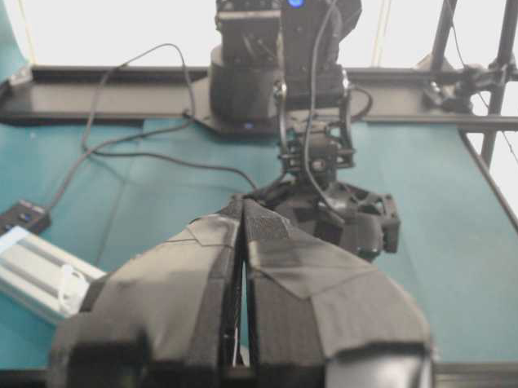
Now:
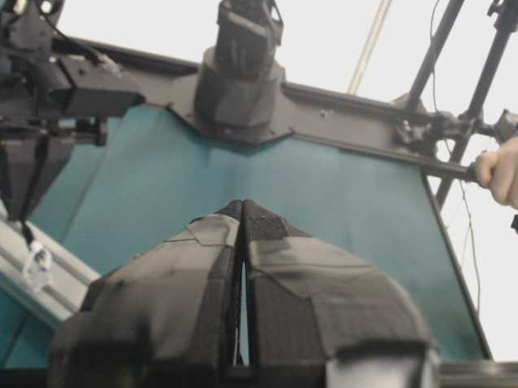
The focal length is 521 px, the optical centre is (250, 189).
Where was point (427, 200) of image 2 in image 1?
[470, 159]
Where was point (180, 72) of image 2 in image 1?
[190, 79]
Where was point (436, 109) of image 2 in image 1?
[463, 64]
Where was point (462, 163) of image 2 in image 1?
[502, 113]
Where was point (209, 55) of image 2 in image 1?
[216, 53]
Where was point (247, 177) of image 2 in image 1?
[276, 168]
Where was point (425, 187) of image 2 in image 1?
[466, 145]
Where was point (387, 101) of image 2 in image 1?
[411, 66]
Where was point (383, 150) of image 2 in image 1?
[415, 116]
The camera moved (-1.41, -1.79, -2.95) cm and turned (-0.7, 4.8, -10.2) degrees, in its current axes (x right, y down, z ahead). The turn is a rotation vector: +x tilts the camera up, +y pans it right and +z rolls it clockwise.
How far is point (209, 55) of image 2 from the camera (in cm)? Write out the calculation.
Same point in image 1: (216, 53)
Lens distortion: small
With the camera's turn undone = (216, 53) rotated by (0.7, -4.8, 10.2) degrees = (197, 37)
Disparity in y = 37 − 55 = -18 px
Pixels from centre = 37 − 189 = -152 px
Depth = (focal length × move down − pixels from centre × move ahead) ÷ disparity = (521 × (-1.79) − (-152) × (-2.95)) ÷ (-18) = (-932.59 − 448.4) ÷ (-18) = -1380.99 ÷ (-18) = 76.7 cm
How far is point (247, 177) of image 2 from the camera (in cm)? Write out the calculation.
Same point in image 1: (276, 168)
Lens distortion: small
With the camera's turn undone = (276, 168) rotated by (0.7, -4.8, 10.2) degrees = (236, 163)
Disparity in y = 163 − 177 = -14 px
Pixels from centre = 163 − 189 = -26 px
Depth = (focal length × move down − pixels from centre × move ahead) ÷ disparity = (521 × (-1.79) − (-26) × (-2.95)) ÷ (-14) = (-932.59 − 76.7) ÷ (-14) = -1009.29 ÷ (-14) = 72.1 cm
